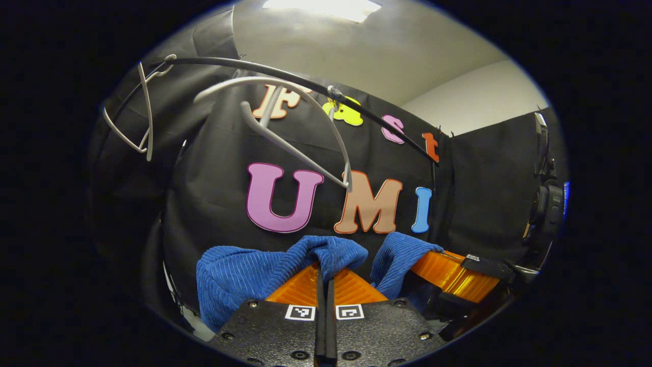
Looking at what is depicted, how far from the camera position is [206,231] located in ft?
1.478

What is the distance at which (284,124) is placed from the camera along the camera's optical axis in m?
0.630

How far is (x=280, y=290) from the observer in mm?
87

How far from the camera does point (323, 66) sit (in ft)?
4.640

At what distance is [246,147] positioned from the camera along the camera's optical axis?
22.32 inches

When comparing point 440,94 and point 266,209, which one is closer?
point 266,209

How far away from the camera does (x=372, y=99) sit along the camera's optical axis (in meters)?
0.846

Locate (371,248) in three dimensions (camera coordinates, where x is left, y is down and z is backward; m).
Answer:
(-0.199, 0.311, -0.651)

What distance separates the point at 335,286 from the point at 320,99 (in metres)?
0.839

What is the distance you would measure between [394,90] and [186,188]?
8.045 feet

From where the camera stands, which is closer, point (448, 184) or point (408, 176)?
point (408, 176)

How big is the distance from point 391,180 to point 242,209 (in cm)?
66.9

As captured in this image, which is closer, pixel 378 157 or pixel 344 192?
pixel 344 192

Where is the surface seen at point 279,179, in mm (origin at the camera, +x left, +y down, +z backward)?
(174, -33, -600)

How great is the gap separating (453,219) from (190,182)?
1.477 m

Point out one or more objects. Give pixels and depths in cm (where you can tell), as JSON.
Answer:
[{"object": "stand", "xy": [364, 111], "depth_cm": 29.8}, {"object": "bare white hanger", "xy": [292, 148]}, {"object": "black rail", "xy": [245, 63]}, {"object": "blue ribbed cloth", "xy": [239, 278], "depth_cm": 10.4}]

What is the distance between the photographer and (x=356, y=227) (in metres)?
0.646

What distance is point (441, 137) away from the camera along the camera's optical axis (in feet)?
3.459
